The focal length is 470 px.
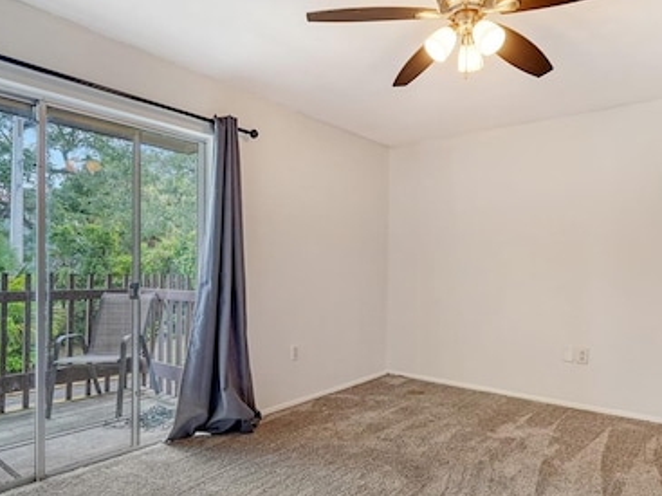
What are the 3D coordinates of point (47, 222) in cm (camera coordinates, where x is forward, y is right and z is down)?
(270, -145, -12)

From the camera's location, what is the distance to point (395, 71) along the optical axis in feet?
9.69

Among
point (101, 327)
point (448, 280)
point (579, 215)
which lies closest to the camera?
point (101, 327)

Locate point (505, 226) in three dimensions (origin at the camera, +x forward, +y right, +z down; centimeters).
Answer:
(395, 153, -18)

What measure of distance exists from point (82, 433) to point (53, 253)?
3.43ft

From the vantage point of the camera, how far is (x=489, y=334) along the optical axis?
4.01 m

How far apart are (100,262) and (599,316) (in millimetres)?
3434

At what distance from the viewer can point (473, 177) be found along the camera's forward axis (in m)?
4.17

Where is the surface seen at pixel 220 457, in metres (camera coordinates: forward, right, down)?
(2.79, -0.61, 1.21)

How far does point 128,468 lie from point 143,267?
3.75 feet

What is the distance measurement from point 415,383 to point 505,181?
1998 millimetres

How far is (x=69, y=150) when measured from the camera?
9.21 ft

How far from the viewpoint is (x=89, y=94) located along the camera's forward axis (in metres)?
2.74

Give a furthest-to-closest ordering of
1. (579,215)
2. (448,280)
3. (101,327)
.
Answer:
(448,280), (579,215), (101,327)

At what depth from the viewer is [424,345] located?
445 centimetres

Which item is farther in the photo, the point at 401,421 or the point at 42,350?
the point at 401,421

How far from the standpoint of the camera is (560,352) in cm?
358

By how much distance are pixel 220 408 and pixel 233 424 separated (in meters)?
0.13

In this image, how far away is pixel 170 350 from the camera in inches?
127

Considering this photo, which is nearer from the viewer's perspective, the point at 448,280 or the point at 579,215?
the point at 579,215

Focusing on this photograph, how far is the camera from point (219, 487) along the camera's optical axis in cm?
242

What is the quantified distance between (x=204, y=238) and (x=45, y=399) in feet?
4.01

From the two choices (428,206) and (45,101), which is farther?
(428,206)
